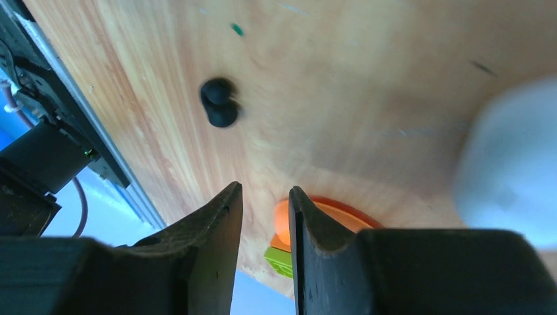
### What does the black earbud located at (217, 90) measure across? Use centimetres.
1.6 centimetres

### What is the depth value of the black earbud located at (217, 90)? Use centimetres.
14.2 centimetres

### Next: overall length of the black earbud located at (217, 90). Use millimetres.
26 millimetres

